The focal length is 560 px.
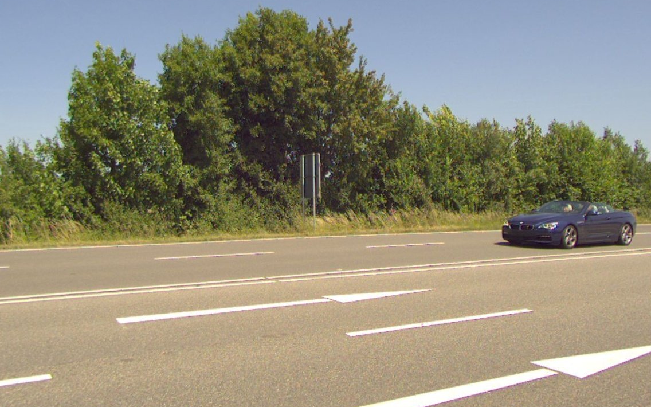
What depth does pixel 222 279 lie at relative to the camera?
9271 millimetres

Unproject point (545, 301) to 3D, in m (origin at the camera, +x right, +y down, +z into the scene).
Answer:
(2.96, 1.27, 8.02)

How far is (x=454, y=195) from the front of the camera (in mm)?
29539

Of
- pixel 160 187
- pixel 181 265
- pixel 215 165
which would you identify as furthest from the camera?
pixel 215 165

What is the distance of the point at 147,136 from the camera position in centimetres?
2110

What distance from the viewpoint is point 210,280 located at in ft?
29.8

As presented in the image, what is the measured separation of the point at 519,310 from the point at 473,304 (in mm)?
585

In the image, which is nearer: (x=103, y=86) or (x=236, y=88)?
(x=103, y=86)

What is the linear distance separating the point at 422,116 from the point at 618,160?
1359 cm

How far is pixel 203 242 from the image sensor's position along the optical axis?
15.0m

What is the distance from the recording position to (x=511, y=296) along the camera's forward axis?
8.40m

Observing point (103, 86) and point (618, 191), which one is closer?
point (103, 86)

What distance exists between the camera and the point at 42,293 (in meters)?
7.63

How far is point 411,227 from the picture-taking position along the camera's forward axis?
22488 millimetres

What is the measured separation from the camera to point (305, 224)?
20994 mm

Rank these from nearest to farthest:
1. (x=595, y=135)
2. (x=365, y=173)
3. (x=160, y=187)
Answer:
(x=160, y=187), (x=365, y=173), (x=595, y=135)

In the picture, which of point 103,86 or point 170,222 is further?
point 170,222

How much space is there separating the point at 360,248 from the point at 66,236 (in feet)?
30.0

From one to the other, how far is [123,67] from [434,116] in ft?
57.9

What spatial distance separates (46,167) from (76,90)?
3.29 meters

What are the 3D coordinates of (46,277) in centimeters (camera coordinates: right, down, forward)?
(-462, 118, 898)

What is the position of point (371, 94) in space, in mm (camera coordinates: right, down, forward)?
(2028, -4724, 25642)

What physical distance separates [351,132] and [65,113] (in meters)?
12.4
